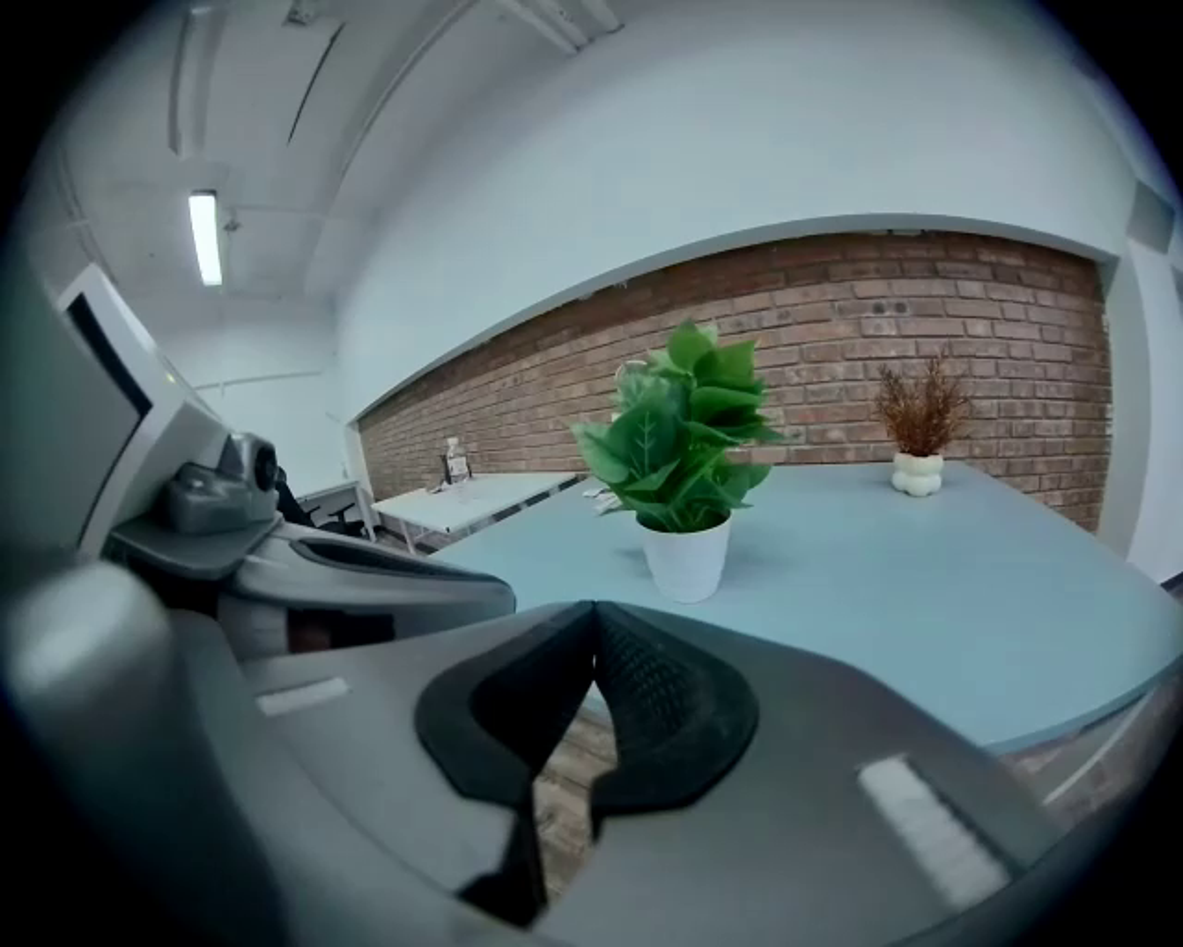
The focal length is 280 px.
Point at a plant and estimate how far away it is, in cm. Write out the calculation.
Pixel: (682, 459)
Edge pixels: (608, 489), (761, 382)
Size in the image = √((761 - 608)² + (489 - 382)²) = 187 px
Real size ≈ 16.8 cm
Depth = focal length · real size / size in the image = 280 · 16.8 / 187 = 25.2 cm
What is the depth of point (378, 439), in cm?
234.6
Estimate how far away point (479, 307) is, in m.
1.04
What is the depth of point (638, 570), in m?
0.36
